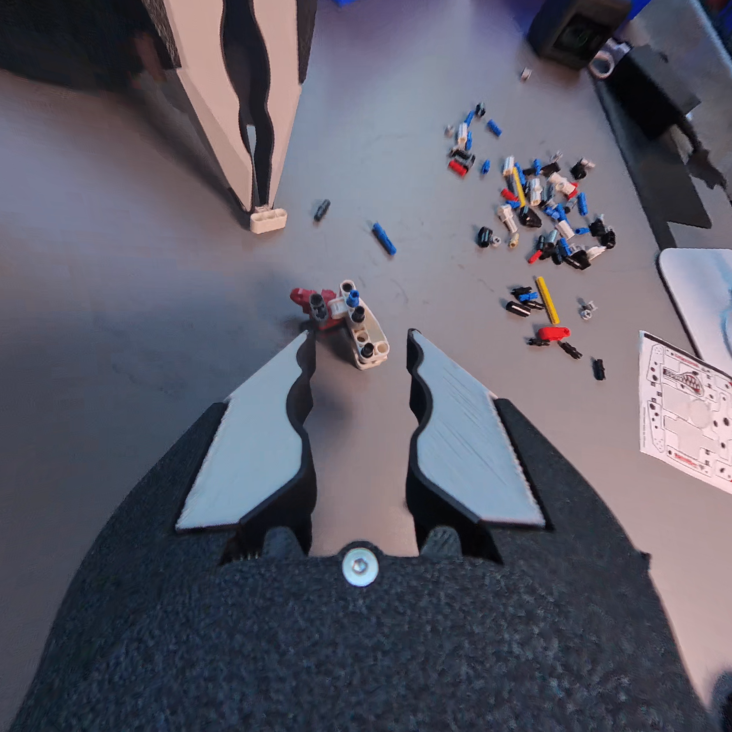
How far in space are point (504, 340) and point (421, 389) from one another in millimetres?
149

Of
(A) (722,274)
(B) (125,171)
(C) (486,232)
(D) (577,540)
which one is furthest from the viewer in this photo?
(A) (722,274)

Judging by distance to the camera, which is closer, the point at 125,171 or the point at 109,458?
the point at 109,458

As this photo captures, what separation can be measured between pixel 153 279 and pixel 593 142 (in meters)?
0.439

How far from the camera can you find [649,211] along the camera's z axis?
0.331m

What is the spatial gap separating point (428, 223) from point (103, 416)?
0.751 feet

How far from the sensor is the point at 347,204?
8.50 inches

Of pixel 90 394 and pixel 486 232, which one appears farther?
pixel 486 232

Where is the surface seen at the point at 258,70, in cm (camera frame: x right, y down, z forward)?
(-5.4, -14.7, 15.6)

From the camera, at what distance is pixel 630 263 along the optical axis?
0.296 metres

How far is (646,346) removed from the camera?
0.267m

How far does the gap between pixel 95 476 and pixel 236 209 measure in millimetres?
157

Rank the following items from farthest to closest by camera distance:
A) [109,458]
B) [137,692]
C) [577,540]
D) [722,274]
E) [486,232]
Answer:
[722,274] → [486,232] → [109,458] → [577,540] → [137,692]

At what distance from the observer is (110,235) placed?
0.163 meters

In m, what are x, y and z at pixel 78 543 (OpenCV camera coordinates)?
(-0.116, 0.072, 0.126)

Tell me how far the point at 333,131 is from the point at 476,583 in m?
0.277

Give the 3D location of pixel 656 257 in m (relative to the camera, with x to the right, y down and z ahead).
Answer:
(0.287, -0.108, 0.312)

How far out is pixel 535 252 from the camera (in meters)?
0.260

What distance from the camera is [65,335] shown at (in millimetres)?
144

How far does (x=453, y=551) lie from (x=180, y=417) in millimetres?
140

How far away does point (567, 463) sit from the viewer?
75mm

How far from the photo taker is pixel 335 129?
231 millimetres

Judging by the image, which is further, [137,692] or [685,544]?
[685,544]
